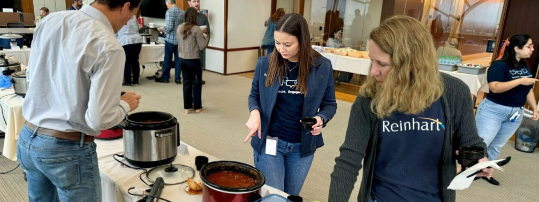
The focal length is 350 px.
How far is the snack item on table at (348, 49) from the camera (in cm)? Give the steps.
Edges: (335, 49), (357, 50)
Physical span ≈ 36.6 cm
Span in pixels = √((357 − 335)² + (50 − 49)²) = 22 px
Distance from the camera = focal length × physical span ÷ span in pixels = 350 × 36.6 ÷ 22 = 582.3 cm
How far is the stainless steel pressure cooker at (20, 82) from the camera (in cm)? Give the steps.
Edges: (19, 71), (22, 97)
Physical span ≈ 17.8 cm
Span in pixels = √((22 − 19)² + (97 − 71)²) = 26 px
Distance from the camera = focal length × physical span ÷ span in pixels = 350 × 17.8 ÷ 26 = 239.6 cm
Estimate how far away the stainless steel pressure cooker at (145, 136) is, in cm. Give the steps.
Edges: (122, 138), (180, 138)
Physical span ≈ 26.1 cm
Span in pixels = 180 − 122 = 58 px
Distance from the camera = focal length × physical span ÷ span in pixels = 350 × 26.1 ÷ 58 = 157.5 cm
